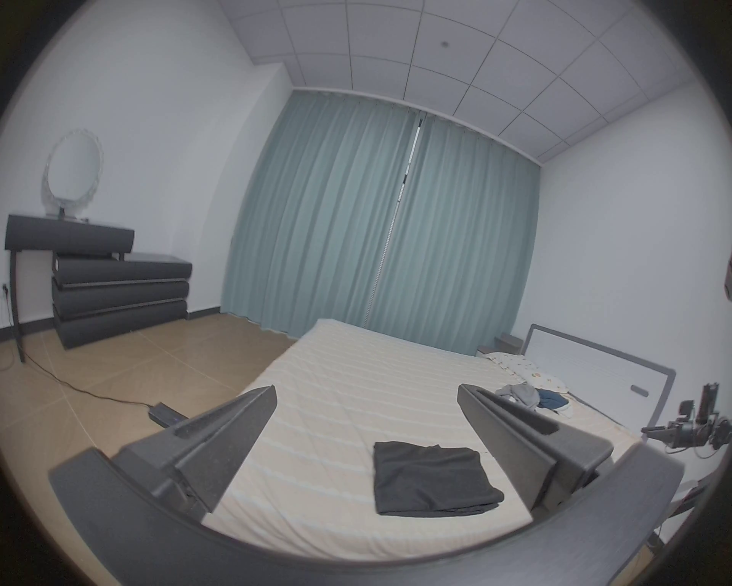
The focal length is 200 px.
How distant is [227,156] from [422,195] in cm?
195.4

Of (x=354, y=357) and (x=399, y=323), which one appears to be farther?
(x=399, y=323)

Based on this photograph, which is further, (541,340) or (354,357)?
(541,340)

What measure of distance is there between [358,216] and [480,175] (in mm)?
1467

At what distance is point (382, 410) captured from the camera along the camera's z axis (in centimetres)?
62.1

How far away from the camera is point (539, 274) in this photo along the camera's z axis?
66.97 inches

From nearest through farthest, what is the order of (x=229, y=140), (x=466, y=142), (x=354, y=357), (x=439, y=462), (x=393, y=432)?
(x=439, y=462)
(x=393, y=432)
(x=354, y=357)
(x=229, y=140)
(x=466, y=142)

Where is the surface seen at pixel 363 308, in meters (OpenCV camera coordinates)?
(-0.019, 0.140, 1.930)

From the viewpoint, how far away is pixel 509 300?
1.928m

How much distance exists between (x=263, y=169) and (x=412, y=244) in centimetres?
184.4

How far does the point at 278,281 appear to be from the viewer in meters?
1.938

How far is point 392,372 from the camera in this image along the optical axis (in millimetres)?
945

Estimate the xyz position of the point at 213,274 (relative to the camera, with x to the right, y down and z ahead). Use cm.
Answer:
(-158.6, -19.7, 175.0)

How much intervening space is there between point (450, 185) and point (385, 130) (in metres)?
0.939

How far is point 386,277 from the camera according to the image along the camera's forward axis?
1905 millimetres

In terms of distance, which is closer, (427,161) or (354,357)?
(354,357)

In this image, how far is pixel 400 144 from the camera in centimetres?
178.4

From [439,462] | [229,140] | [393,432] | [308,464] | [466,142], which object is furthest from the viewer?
[466,142]

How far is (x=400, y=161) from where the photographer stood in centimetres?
180.1

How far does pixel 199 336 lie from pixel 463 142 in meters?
3.319

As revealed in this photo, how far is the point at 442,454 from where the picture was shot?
0.435 meters

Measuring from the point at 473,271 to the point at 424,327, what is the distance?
776mm

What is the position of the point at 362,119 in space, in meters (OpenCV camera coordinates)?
(-0.026, -1.955, 1.769)
